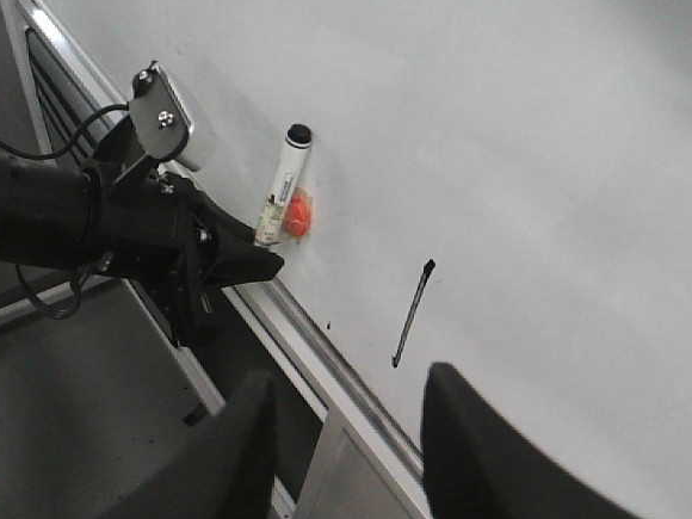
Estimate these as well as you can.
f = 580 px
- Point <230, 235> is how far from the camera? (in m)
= 0.363
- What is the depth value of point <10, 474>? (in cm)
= 110.0
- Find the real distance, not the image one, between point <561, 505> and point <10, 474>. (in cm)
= 127.1
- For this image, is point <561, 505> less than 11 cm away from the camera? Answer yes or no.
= Yes
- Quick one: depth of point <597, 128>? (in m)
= 0.203
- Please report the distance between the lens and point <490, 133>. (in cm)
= 23.9
